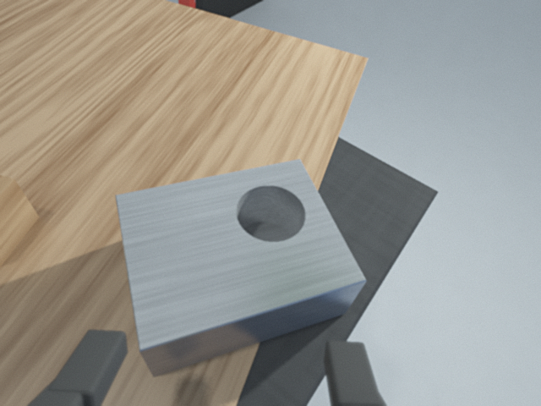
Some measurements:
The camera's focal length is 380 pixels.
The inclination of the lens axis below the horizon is 52 deg.
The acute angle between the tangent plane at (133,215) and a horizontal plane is 0 deg.
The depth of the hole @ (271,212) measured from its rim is 3.1 cm.
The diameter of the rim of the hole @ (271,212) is 3.1 cm.
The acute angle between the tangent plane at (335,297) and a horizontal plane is 90 deg.
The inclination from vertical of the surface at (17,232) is 0 deg.
